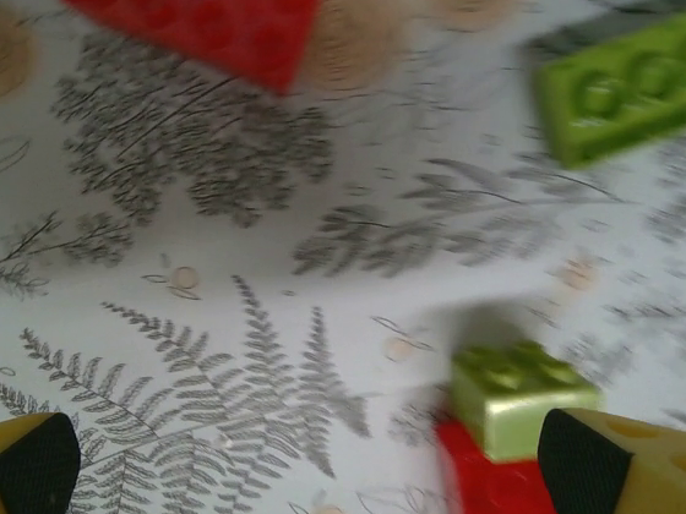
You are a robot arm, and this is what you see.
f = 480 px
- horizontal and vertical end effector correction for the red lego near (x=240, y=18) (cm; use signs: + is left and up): (+1.7, +7.4)
